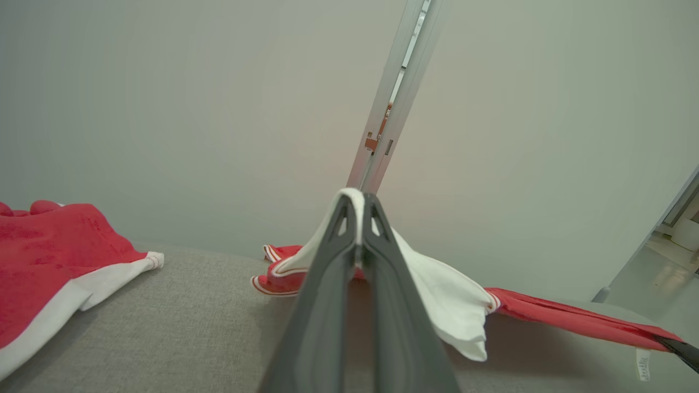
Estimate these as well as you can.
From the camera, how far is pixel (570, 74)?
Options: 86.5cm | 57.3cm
57.3cm
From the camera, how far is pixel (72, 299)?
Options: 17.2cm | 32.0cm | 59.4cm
17.2cm
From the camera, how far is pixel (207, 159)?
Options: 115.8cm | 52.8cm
52.8cm
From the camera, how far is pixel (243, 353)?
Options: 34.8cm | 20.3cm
20.3cm
